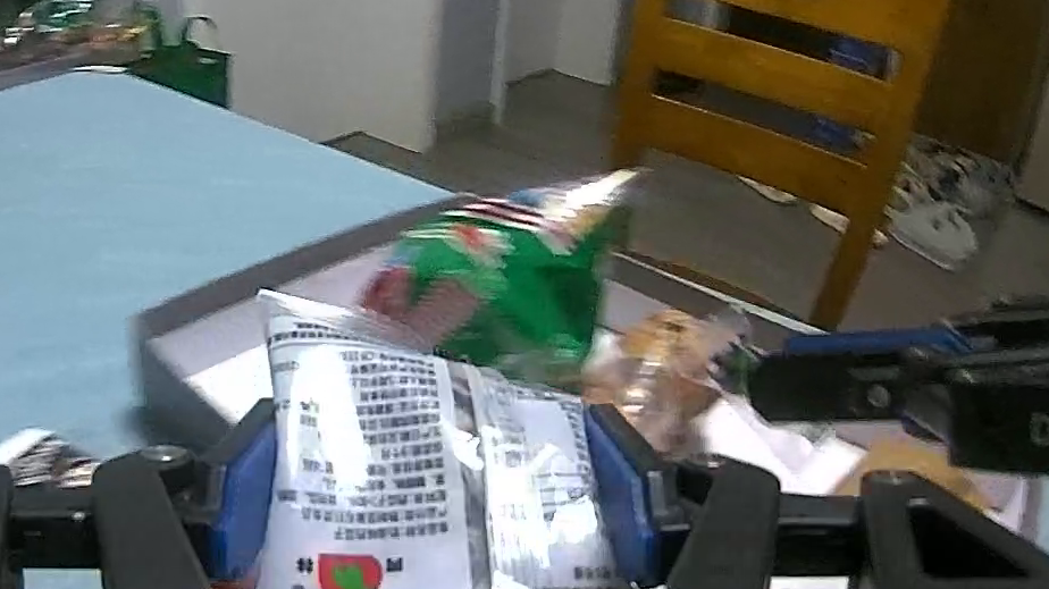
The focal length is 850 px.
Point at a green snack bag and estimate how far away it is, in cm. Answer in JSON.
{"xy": [496, 282], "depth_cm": 25.4}
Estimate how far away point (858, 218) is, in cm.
102.4
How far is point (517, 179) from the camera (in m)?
2.67
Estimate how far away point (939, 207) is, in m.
2.52
